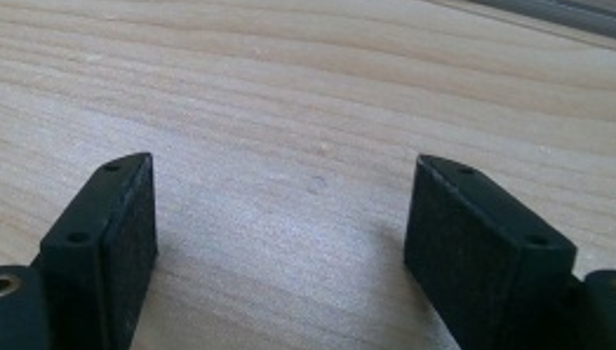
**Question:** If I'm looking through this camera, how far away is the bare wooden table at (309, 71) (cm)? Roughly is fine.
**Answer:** Roughly 13 centimetres from the viewpoint.

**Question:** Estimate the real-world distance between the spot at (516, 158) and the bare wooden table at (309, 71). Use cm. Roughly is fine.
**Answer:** Close to 5 centimetres.

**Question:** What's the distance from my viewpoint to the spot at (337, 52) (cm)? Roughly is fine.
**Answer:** About 14 centimetres from the camera.

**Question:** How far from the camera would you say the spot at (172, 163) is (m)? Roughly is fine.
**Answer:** 0.11 metres or so.

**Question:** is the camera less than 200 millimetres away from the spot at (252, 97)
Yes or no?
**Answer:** yes

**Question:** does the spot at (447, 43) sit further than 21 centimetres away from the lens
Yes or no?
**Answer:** no

